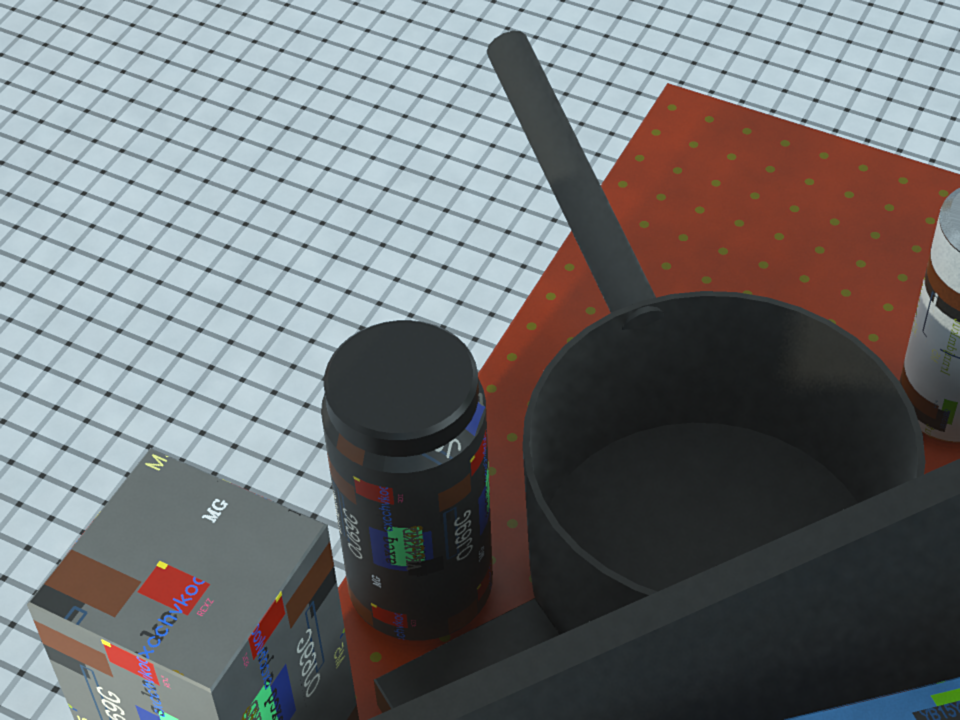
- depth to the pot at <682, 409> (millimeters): 884
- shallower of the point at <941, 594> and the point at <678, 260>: point at <941, 594>
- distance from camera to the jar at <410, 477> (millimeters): 721
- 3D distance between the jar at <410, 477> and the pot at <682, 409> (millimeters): 208
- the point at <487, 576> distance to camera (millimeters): 816
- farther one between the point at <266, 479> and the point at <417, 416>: point at <266, 479>
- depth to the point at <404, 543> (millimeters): 756
